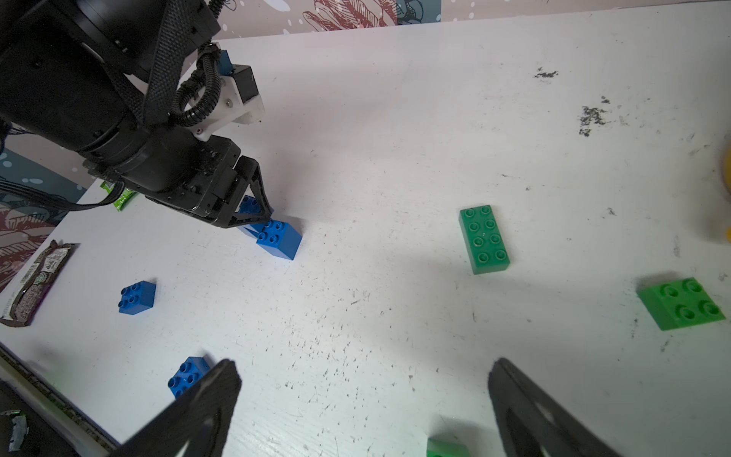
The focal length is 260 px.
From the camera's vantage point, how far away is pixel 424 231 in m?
0.301

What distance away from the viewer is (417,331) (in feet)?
0.841

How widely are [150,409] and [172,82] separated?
32.4cm

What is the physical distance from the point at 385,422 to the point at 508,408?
18.4cm

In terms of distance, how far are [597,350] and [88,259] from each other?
2.224 feet

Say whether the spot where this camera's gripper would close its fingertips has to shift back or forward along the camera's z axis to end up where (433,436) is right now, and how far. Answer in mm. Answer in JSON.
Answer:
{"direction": "forward", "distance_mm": 122}

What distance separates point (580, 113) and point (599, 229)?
153 mm

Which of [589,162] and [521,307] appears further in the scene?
[589,162]

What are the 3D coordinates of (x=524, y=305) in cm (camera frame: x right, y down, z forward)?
(15.3, 7.1, 24.4)

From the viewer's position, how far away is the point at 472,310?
25.3 centimetres

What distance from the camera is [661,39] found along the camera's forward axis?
13.44 inches

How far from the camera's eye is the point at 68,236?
458 millimetres

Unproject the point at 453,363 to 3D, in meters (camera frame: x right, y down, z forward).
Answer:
(0.083, 0.119, 0.237)

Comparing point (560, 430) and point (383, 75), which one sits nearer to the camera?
point (560, 430)

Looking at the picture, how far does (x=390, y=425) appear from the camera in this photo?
8.98 inches

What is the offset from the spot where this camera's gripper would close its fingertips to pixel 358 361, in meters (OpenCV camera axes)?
(-0.006, 0.076, 0.162)

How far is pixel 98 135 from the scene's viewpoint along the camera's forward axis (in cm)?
16.2

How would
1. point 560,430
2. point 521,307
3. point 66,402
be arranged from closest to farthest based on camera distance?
1. point 560,430
2. point 521,307
3. point 66,402

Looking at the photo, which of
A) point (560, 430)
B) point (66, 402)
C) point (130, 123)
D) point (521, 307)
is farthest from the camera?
point (66, 402)

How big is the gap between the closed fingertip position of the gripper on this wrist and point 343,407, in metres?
0.185

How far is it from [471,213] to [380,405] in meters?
0.199

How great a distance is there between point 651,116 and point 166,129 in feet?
1.638

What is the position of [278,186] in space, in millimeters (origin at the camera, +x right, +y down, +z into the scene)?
(-129, -55, 390)

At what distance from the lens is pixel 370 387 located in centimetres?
24.4

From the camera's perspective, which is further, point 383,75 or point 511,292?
point 383,75

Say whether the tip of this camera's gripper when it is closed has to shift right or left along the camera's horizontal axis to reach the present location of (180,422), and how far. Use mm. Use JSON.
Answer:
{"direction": "left", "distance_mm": 49}

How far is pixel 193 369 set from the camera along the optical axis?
0.901 feet
